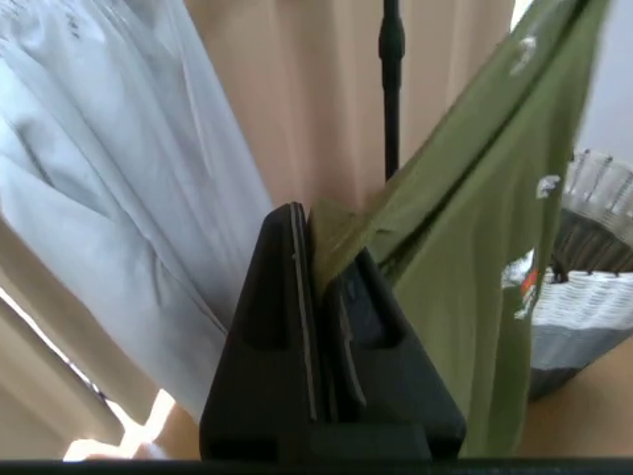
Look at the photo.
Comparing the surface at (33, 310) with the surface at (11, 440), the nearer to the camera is the surface at (33, 310).
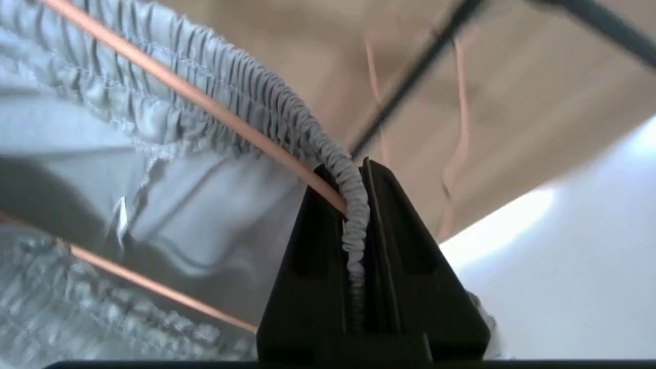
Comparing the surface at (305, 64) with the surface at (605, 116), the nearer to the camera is the surface at (305, 64).
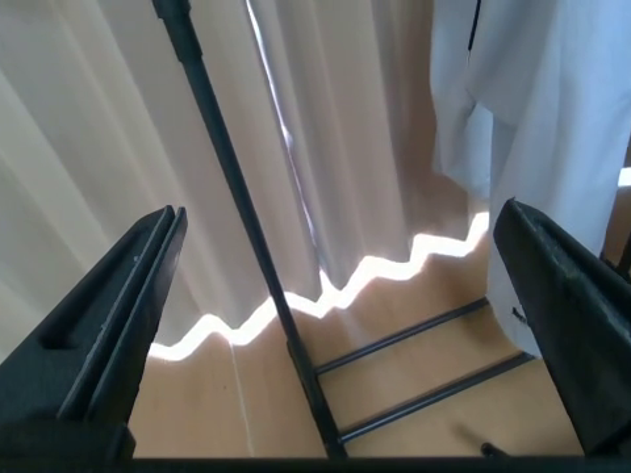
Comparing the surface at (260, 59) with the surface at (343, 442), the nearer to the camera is the surface at (260, 59).
